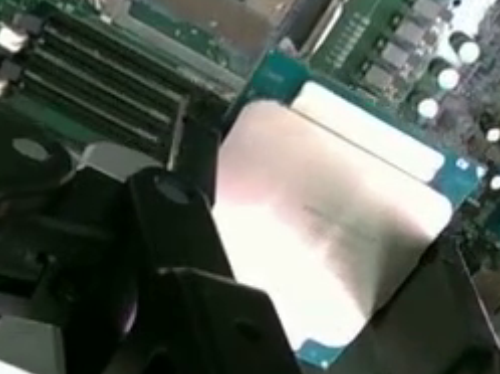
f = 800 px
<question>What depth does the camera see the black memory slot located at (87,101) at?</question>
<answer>314 mm</answer>
